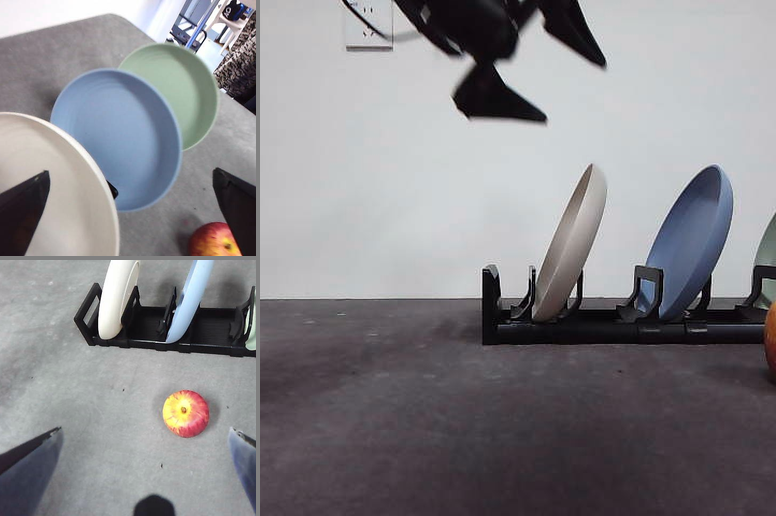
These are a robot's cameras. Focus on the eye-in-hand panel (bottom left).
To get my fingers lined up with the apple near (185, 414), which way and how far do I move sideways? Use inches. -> 2.0 in right
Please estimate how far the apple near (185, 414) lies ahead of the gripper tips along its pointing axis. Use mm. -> 202 mm
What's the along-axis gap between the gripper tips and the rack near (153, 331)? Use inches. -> 16.7 in
